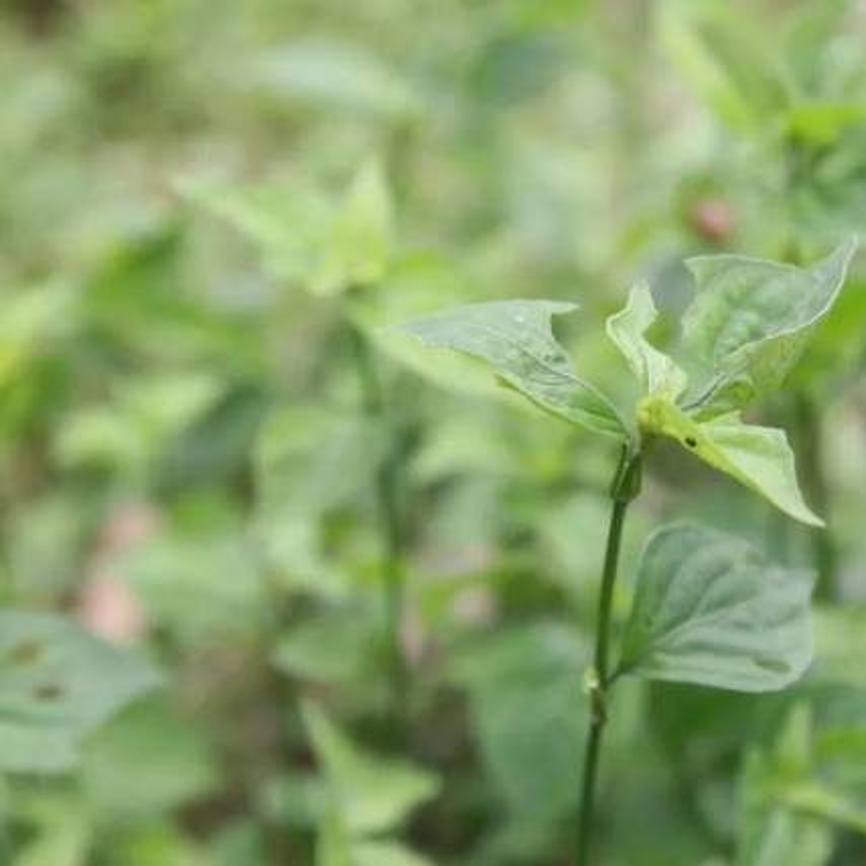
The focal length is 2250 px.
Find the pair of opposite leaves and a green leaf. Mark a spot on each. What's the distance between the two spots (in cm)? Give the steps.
Pair of opposite leaves: at (668, 400), depth ≈ 52.0 cm
Green leaf: at (524, 355), depth ≈ 53.4 cm
Gap in the image plane ≈ 3.6 cm
Depth gap = 53.4 - 52.0 = 1.4 cm
Straight-line distance = √(gap in the image plane² + depth gap²) = √(3.6² + 1.4²) = 3.9 cm
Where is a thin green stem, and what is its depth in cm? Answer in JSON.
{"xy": [386, 520], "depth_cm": 78.1}
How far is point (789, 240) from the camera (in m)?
0.72
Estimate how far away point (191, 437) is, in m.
0.90
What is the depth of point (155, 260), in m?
0.88
